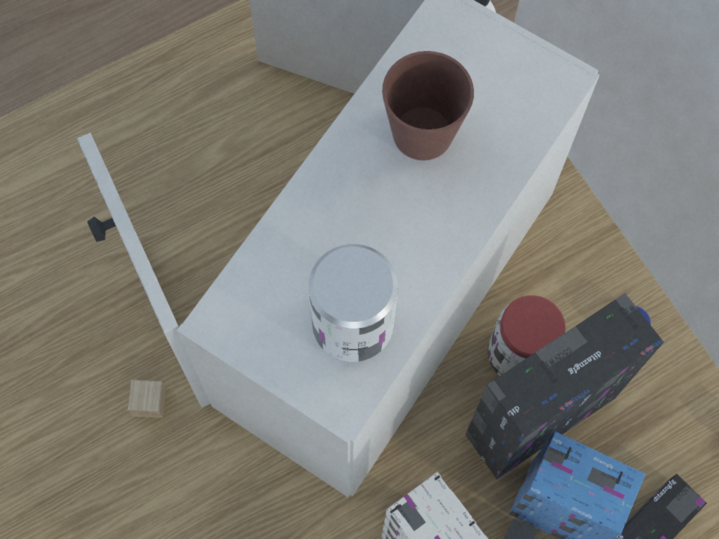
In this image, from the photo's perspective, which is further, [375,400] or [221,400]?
[221,400]

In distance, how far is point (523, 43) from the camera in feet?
3.874

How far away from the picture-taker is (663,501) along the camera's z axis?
128.1cm

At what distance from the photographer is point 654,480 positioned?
132.5cm

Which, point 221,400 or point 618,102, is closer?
point 221,400

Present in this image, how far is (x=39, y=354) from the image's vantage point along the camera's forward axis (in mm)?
1370

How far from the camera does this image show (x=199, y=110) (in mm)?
1480

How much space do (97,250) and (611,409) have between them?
0.631m

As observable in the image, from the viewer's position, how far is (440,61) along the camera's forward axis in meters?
1.087

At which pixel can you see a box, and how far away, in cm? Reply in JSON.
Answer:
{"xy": [561, 385], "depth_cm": 112.9}

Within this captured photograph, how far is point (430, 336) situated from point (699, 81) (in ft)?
2.337

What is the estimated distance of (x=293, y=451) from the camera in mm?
1265

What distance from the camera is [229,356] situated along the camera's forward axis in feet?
3.499

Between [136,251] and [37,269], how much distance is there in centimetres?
35.2

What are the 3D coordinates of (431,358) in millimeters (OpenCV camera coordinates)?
(75, 94, 1244)

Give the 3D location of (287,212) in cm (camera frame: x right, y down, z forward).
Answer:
(-6.8, -5.3, 111.6)

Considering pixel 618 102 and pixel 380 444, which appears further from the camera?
pixel 618 102

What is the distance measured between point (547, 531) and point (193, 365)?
432mm
